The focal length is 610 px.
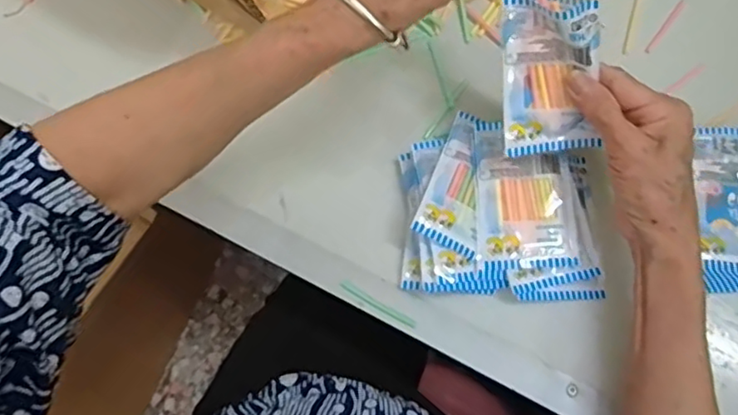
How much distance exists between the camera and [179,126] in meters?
0.318

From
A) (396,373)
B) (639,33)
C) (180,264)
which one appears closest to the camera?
(639,33)

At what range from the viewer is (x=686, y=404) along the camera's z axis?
0.324 meters

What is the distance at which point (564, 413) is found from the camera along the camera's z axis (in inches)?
15.74

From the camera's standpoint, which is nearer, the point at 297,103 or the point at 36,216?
the point at 36,216

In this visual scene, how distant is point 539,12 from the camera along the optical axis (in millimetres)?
340

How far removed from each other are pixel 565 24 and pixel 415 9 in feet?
0.330

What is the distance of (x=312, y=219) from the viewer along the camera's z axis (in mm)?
467

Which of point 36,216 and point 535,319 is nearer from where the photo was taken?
point 36,216

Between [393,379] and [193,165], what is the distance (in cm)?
35.6

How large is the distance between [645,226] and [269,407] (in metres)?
0.321

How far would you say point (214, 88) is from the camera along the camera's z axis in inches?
12.19

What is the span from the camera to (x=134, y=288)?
120.3 centimetres

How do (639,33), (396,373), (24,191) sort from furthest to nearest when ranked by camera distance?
(396,373), (639,33), (24,191)

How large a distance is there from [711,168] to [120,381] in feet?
3.534

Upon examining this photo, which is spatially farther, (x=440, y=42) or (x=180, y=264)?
(x=180, y=264)

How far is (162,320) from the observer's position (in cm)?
121.1

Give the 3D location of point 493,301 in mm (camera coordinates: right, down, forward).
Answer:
(88, 65, 429)

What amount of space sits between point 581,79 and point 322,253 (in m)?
0.221

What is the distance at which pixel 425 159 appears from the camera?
433mm

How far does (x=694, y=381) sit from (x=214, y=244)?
1006 millimetres

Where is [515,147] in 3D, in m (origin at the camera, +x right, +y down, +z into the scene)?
(0.095, -0.039, 0.384)

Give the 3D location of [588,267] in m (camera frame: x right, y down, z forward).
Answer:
(0.151, 0.041, 0.407)
